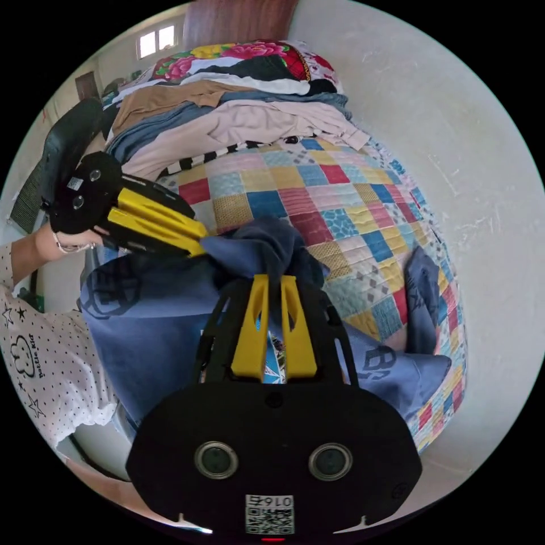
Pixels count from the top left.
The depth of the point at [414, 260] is 272 mm.
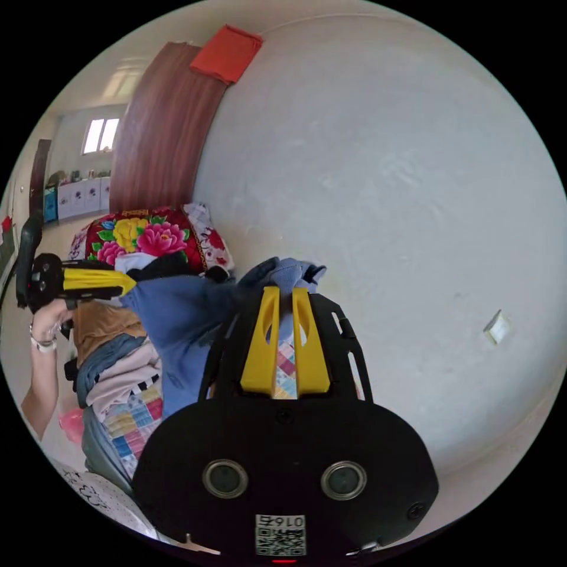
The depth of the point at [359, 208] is 454 mm.
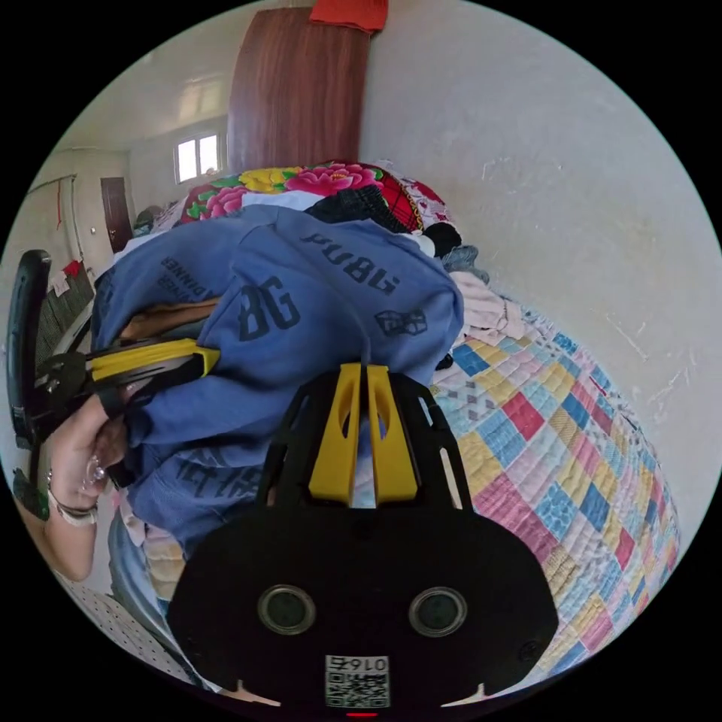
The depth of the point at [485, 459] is 217 mm.
